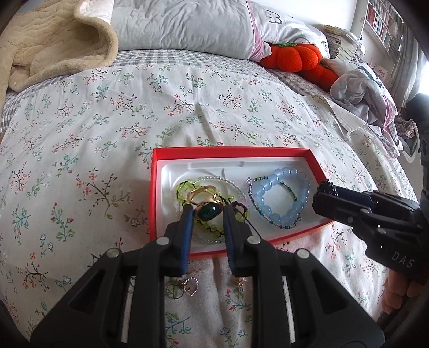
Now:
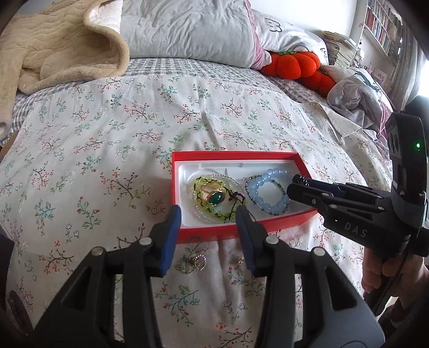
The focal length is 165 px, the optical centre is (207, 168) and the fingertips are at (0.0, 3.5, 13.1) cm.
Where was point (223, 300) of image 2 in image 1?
[220, 327]
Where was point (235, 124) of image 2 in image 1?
[233, 116]
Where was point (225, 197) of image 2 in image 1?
[221, 210]
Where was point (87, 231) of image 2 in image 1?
[61, 244]
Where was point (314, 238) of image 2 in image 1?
[325, 249]
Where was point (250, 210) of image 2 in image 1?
[254, 222]
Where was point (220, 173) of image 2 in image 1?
[216, 175]
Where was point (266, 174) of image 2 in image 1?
[274, 175]
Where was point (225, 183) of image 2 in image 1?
[221, 189]
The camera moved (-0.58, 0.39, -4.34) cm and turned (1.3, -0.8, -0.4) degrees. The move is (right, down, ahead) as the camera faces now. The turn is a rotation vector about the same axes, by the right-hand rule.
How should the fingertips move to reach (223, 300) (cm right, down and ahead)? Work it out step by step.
In image 1: (220, 327)
Lens distortion: too large to triangulate
Estimated depth ≈ 13.7 cm
Right of the camera ≈ 1.8 cm
Down from the camera ≈ 14.4 cm
From the fingertips = (right, down, depth) - fingertips = (1.8, 14.4, 13.7) - (0.0, 3.5, 13.1) = (1.8, 10.9, 0.6) cm
Would the fingertips close on that exact spot? no
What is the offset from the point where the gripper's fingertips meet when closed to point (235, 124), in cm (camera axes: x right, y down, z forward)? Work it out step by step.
In image 1: (233, 116)
Lens distortion: small
Without the rotation = (233, 116) rotated by (-1.3, 0.8, 0.4) degrees = (236, 120)
Disparity in y = 120 - 124 = -4 px, too small to triangulate
Estimated depth ≈ 34.9 cm
Right of the camera ≈ 6.2 cm
Down from the camera ≈ -9.8 cm
From the fingertips = (right, down, depth) - fingertips = (6.2, -9.8, 34.9) - (0.0, 3.5, 13.1) = (6.2, -13.3, 21.8) cm
Would the fingertips close on that exact spot? no
